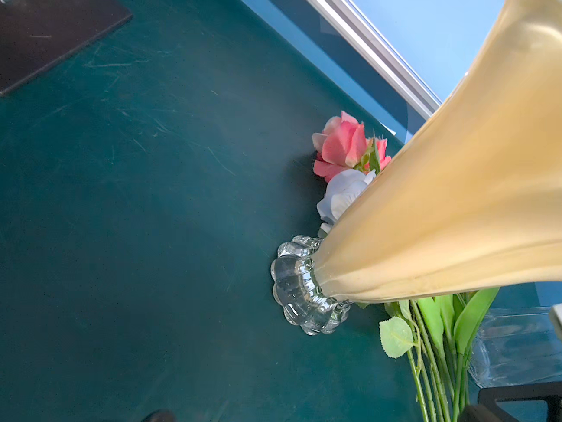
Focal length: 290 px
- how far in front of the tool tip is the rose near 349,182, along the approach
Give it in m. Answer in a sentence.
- Projected onto the approach axis, the distance from the fingertips to the rose near 349,182 comes to 0.217 meters.
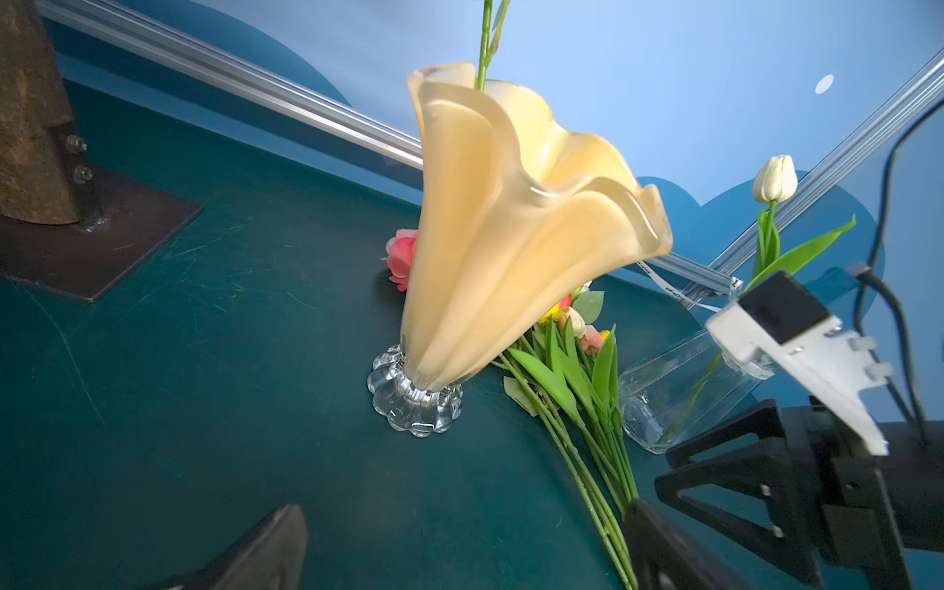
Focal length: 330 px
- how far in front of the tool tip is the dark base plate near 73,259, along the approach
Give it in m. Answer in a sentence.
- Projected onto the approach axis, the distance from the fingertips to the dark base plate near 73,259 comes to 0.169 meters.
